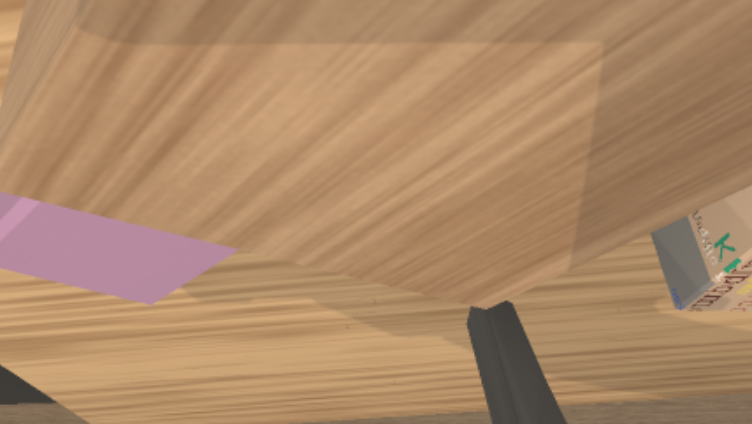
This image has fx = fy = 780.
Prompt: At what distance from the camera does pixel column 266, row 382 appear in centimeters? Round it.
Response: 29 cm

